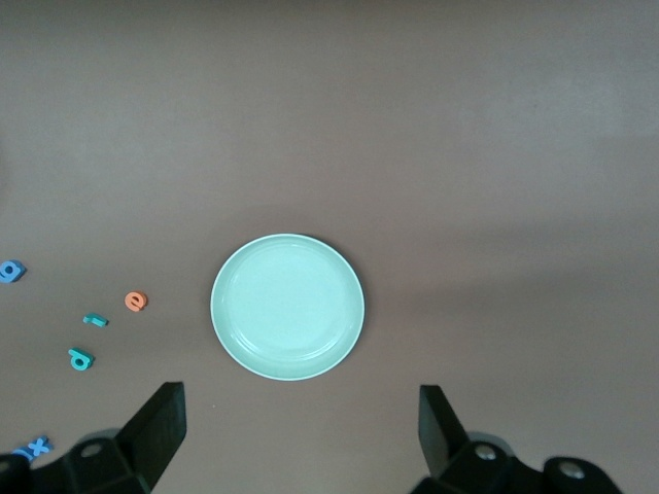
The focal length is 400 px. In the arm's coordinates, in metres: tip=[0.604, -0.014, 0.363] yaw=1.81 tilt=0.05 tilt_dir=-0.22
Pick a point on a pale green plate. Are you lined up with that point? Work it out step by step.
Pale green plate: at (287, 307)
Going straight down, the gripper lands at: (326, 252)
Error right in the image ≈ -0.054 m
Error up in the image ≈ -0.076 m
Image right, in the arm's axes = (cos(yaw), sin(yaw)) = (cos(1.81), sin(1.81)) = (-0.237, 0.972)
Image up, in the arm's axes = (-sin(yaw), cos(yaw)) = (-0.972, -0.237)
Move = error right · image right + error up · image up = -0.054 · (-0.237, 0.972) + (-0.076) · (-0.972, -0.237) = (0.087, -0.034) m
Target = tip + move = (0.604, -0.014) + (0.087, -0.034) = (0.691, -0.048) m
Length of the move = √(0.087² + (-0.034)²) = 0.093 m
Lined up (within 0.02 m)? 0.093 ≥ 0.02, so no
